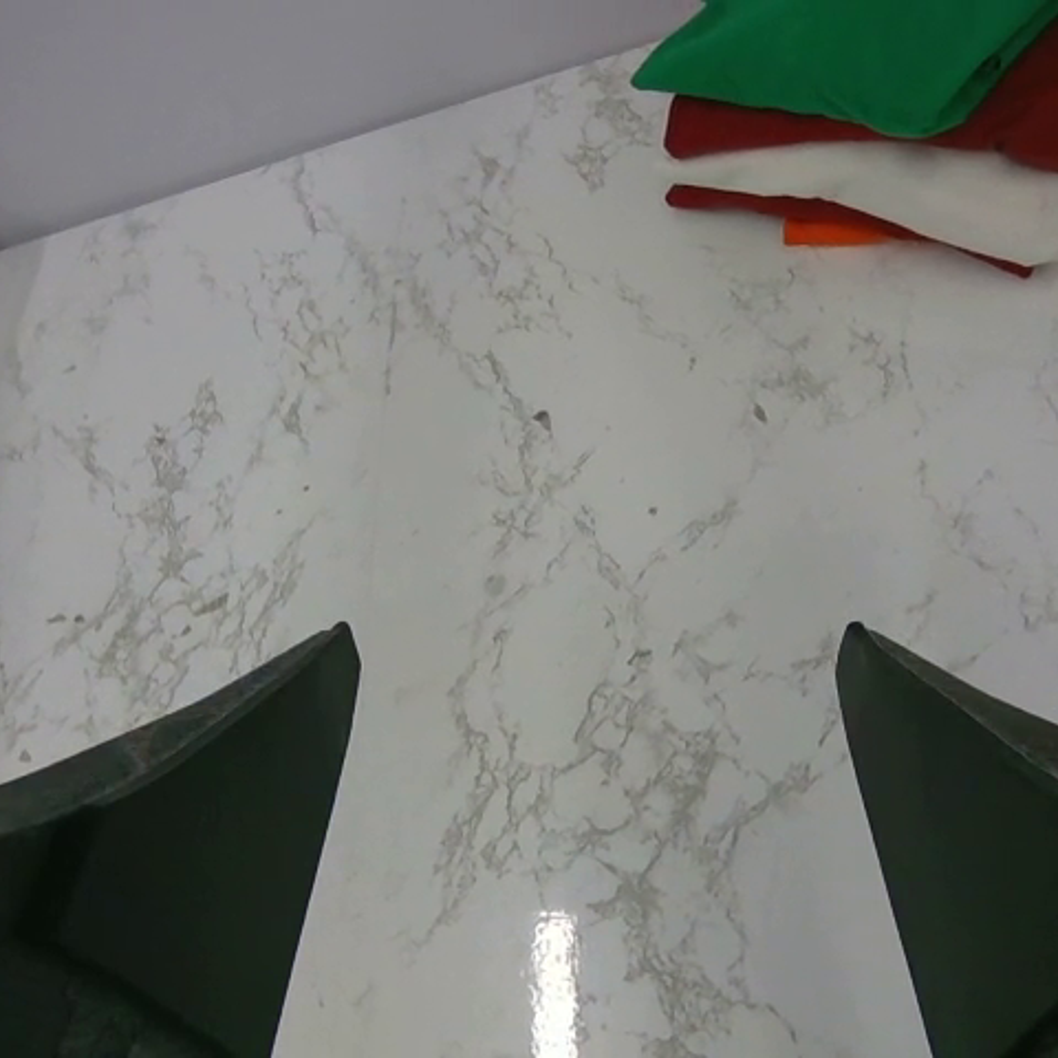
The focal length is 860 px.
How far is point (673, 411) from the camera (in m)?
0.49
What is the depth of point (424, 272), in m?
0.61
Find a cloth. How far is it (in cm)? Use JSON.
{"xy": [904, 67], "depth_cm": 37.4}
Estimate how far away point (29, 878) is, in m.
0.07
